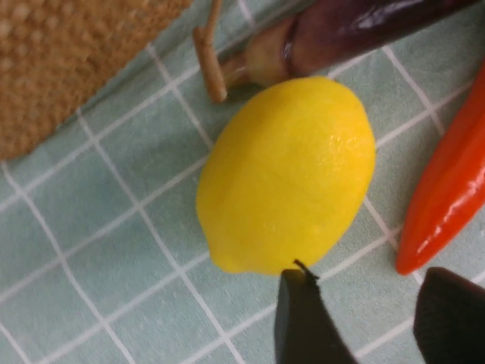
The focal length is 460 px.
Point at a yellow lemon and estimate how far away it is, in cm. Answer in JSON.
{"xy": [286, 176], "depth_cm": 16.1}
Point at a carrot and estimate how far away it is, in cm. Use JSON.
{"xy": [460, 167], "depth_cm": 19.6}
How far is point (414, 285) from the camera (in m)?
0.210
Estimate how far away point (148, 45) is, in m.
0.223
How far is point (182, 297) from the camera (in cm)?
22.1
